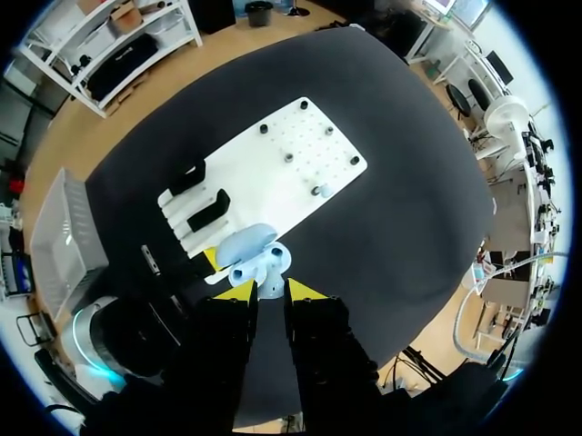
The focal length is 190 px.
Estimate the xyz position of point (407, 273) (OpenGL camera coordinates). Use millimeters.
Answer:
(217, -104, -258)

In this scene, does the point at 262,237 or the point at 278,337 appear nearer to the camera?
the point at 262,237

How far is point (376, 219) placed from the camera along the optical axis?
0.267 meters

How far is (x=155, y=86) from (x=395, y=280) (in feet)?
6.254

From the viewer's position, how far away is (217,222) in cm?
25.7

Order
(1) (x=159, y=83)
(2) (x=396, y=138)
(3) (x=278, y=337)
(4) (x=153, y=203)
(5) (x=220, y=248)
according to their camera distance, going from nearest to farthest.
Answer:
(5) (x=220, y=248), (3) (x=278, y=337), (4) (x=153, y=203), (2) (x=396, y=138), (1) (x=159, y=83)

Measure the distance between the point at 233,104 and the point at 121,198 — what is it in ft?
0.861

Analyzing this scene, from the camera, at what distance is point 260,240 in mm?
131

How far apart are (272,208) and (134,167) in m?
0.265

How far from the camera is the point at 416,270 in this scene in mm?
259

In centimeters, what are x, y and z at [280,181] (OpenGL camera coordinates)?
(0.3, 4.3, -26.6)

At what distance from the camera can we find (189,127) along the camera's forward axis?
0.280 meters

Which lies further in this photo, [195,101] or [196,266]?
[195,101]

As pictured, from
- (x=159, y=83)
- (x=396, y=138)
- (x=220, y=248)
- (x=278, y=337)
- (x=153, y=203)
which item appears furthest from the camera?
(x=159, y=83)

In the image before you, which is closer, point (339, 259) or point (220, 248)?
point (220, 248)

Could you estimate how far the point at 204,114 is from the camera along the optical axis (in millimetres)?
283

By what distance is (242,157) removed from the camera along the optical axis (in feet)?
0.884

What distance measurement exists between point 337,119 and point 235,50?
1561 mm

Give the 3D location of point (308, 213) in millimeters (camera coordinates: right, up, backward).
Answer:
(41, -1, -262)

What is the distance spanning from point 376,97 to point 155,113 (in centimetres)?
43.6

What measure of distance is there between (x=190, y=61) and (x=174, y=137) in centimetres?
158.0

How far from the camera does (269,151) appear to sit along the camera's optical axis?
271 mm

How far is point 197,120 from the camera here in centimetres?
28.2
